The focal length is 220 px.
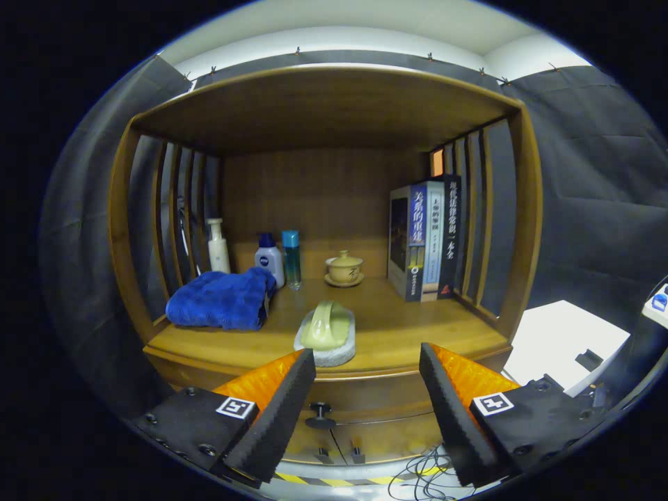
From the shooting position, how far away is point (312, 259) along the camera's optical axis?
0.569 metres

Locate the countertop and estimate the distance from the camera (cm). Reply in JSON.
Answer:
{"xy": [403, 327], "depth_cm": 30.8}

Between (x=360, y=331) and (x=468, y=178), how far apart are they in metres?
0.338

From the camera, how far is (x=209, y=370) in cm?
20.8

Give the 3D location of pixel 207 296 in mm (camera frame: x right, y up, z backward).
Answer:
(-206, -82, -310)

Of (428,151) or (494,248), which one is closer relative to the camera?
(494,248)

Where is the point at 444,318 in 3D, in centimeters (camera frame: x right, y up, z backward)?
(17.8, -12.9, -31.9)

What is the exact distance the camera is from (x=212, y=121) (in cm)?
28.5

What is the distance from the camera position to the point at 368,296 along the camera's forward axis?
17.26 inches

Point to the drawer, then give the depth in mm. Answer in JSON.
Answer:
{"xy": [362, 403], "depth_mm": 216}

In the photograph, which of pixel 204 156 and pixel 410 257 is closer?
pixel 410 257

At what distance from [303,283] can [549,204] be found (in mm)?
1184

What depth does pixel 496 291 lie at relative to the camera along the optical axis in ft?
0.928

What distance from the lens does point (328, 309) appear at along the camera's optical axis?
287 millimetres

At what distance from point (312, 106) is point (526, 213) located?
0.353m

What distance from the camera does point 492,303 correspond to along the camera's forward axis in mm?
287

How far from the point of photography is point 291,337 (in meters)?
0.296

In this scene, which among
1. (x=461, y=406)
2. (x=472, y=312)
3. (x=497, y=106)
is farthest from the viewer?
(x=472, y=312)

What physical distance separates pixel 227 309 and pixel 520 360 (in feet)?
1.891
